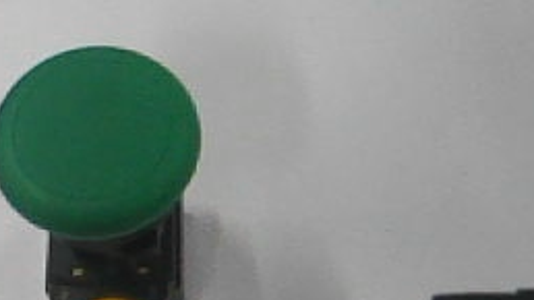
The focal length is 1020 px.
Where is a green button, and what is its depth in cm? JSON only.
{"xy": [94, 137], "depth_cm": 18.4}
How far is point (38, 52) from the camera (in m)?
0.28
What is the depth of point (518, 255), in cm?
24.5
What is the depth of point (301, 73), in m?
0.27
